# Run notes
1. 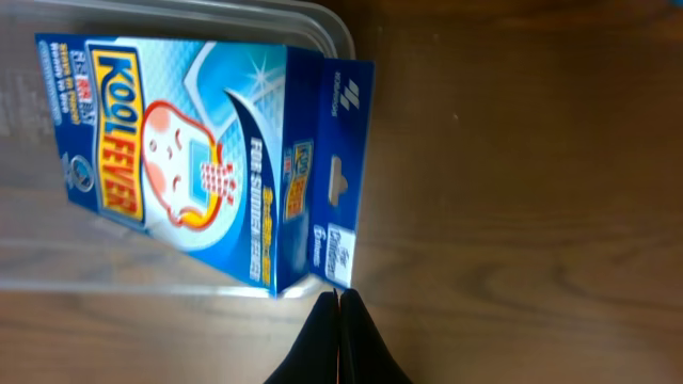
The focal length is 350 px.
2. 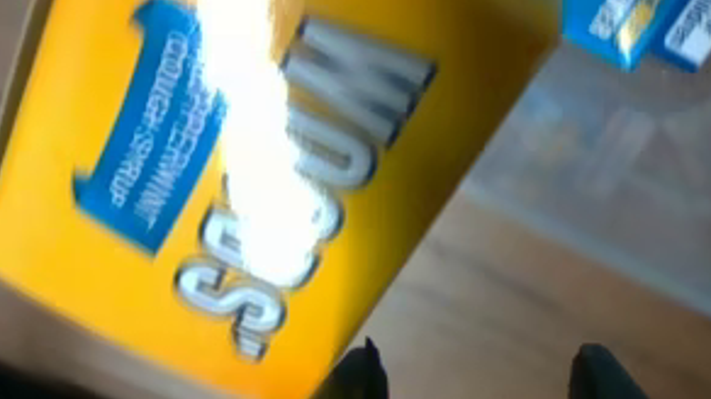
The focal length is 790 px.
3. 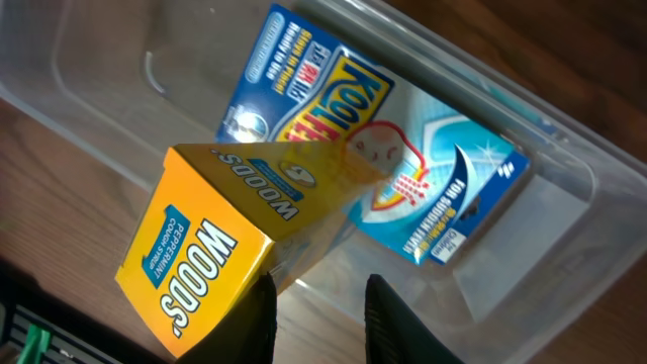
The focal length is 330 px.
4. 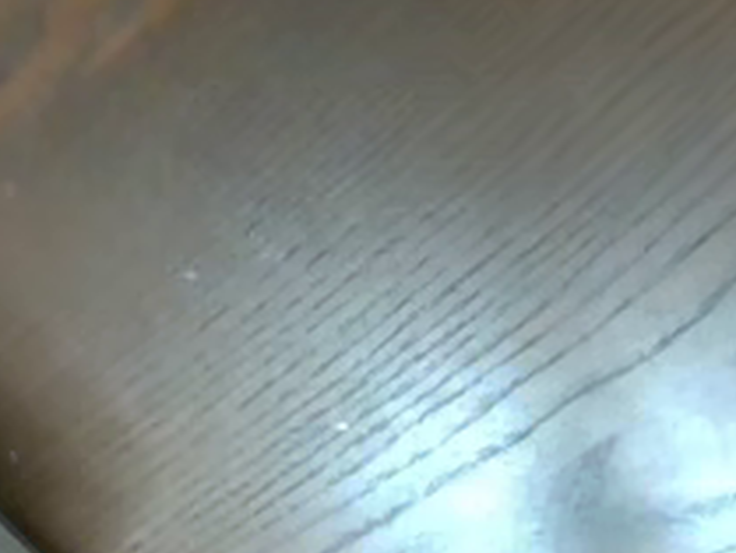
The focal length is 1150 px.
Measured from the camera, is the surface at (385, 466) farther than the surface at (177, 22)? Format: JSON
{"estimate": true}
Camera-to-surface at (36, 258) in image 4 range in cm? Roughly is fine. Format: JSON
{"estimate_cm": 33}
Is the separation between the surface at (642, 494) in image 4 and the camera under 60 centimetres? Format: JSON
{"estimate": true}
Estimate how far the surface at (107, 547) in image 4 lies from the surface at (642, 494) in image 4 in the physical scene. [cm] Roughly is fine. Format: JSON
{"estimate_cm": 17}
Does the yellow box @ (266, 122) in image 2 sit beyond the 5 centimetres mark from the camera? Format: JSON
{"estimate": true}
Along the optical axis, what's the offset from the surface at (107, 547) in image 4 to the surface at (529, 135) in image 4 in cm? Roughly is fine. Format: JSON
{"estimate_cm": -6}
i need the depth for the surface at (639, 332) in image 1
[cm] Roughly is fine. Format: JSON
{"estimate_cm": 33}
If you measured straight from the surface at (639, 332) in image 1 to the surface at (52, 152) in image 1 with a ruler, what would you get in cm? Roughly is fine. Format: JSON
{"estimate_cm": 52}
